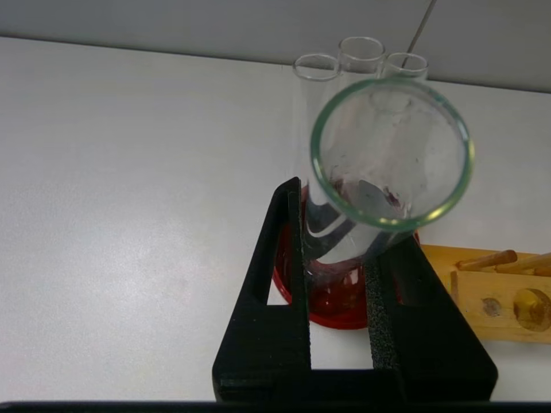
the spot at <446, 77> depth from viewpoint: 331 millimeters.
the spot at <532, 248> camera range: 288 millimeters.
range to the spot at <266, 176>: 313 millimeters.
distance from camera to the spot at <206, 219>: 302 millimeters.
distance camera to the spot at <531, 242>: 290 millimeters.
true distance the spot at <531, 242> to the spot at <540, 48>: 157 millimeters.
the spot at <65, 168> distance from viewpoint: 317 millimeters.
the spot at <540, 48> camera range: 282 millimeters.
